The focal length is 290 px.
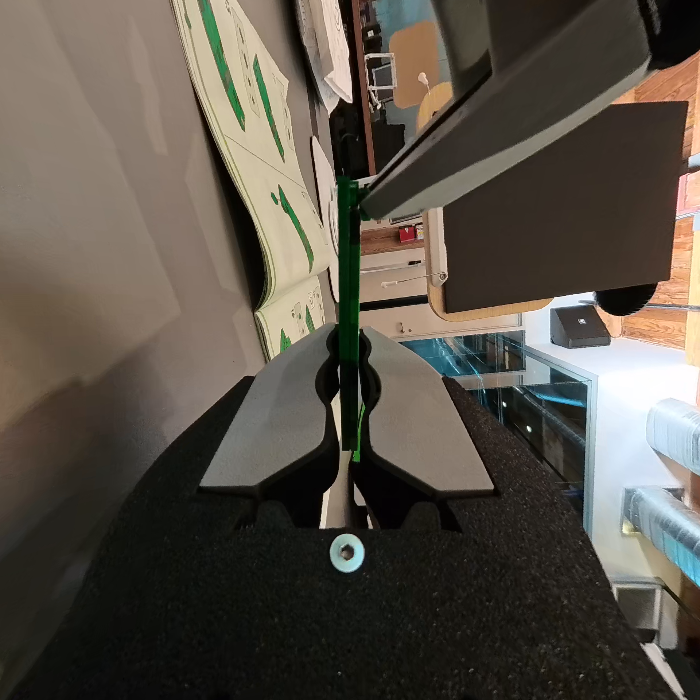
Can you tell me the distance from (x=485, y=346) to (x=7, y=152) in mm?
4598

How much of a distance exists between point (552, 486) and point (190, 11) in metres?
0.240

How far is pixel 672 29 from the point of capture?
44 millimetres

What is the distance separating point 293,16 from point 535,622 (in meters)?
0.550

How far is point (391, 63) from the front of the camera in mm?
1556

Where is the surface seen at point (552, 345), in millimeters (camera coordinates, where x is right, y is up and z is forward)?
(2456, 51, 3568)

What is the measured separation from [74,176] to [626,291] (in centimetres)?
198.1

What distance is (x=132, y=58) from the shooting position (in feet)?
0.346

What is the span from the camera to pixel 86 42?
0.290ft

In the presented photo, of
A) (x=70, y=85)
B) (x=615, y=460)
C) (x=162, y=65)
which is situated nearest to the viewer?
(x=70, y=85)

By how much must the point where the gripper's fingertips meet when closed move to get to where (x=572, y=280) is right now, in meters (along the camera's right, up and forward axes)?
(0.377, 0.107, 0.354)

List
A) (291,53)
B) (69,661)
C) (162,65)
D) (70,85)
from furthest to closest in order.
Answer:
(291,53), (162,65), (70,85), (69,661)

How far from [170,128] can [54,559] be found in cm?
15.0

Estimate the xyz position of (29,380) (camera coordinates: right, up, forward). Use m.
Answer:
(-0.073, -0.007, 0.067)

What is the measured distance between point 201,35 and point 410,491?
0.227m

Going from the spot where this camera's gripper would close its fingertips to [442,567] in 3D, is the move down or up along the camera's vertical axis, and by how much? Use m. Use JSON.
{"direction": "down", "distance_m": 0.045}

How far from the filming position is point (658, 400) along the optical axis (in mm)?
2434

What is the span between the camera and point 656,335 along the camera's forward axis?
303.2 centimetres

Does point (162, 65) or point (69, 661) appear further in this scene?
point (162, 65)

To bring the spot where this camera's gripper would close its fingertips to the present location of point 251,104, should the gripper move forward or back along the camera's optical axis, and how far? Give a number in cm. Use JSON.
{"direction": "forward", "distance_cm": 6.1}

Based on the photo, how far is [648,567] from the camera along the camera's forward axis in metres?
2.728

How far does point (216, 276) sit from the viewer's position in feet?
0.473

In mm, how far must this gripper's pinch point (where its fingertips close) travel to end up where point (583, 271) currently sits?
545

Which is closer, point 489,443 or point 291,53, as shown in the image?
point 489,443

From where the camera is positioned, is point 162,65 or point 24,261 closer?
point 24,261

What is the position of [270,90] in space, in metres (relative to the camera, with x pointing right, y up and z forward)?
(-0.066, 0.214, 0.243)

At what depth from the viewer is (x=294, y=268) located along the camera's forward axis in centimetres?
20.8
